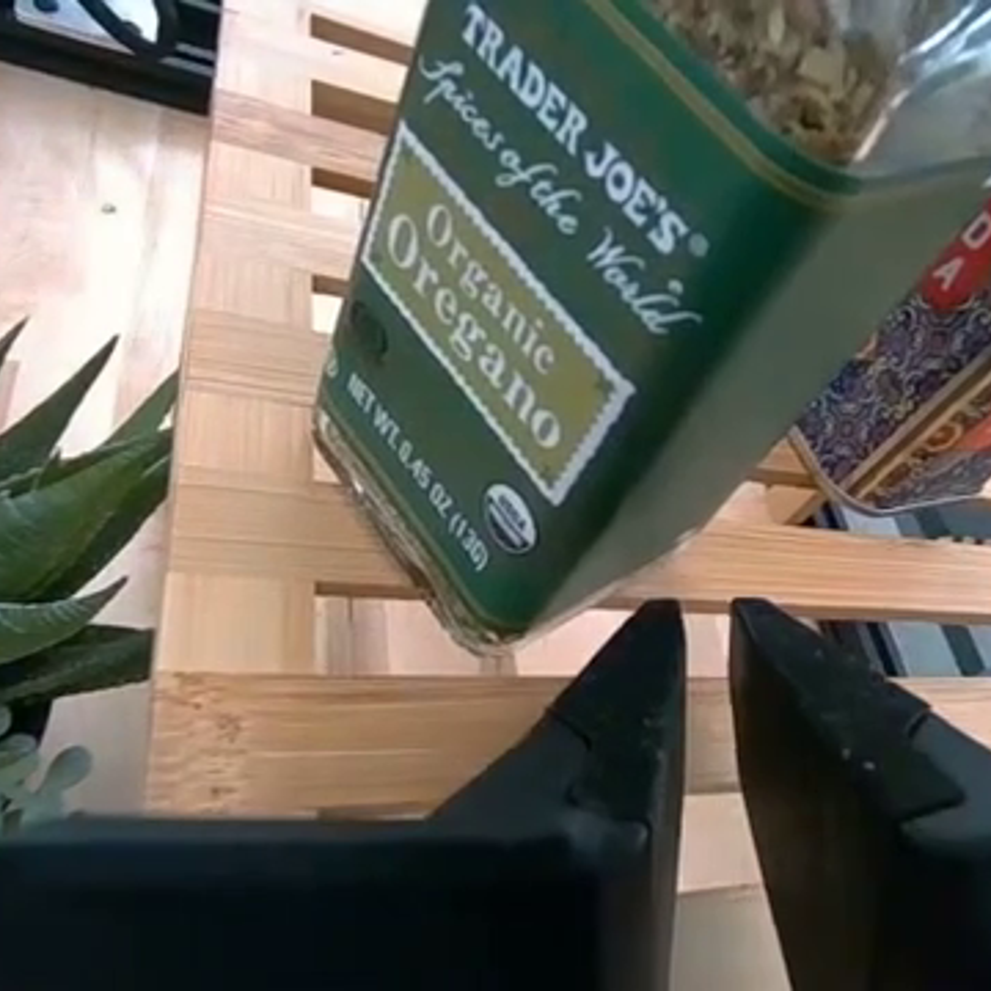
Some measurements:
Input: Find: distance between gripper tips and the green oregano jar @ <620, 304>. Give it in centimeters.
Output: 5 cm
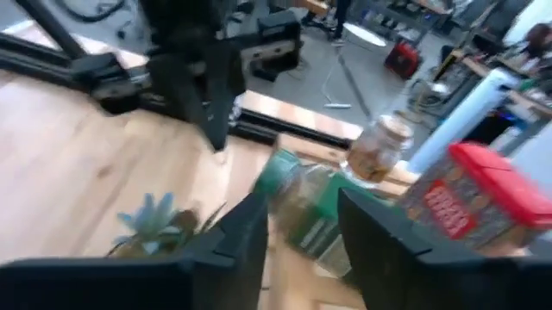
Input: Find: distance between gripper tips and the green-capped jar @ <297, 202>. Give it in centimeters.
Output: 5 cm
